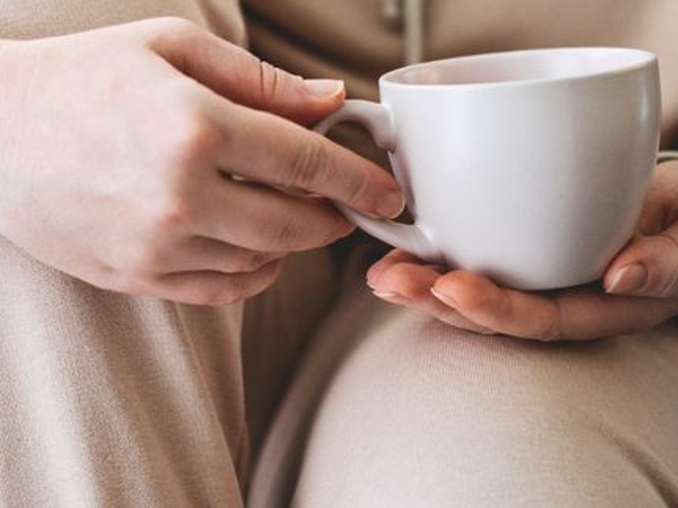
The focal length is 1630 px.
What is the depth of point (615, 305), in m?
0.562
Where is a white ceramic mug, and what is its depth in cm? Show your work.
Location: (516, 158)
Endpoints: (337, 205), (658, 145)
Span in pixels = √((658 - 337)² + (205 - 145)²) = 327 px
True span ≈ 10.3 cm
Depth = focal length × true span / span in pixels = 1630 × 10.3 / 327 = 51.3 cm
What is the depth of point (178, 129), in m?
0.479
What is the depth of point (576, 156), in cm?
50.3
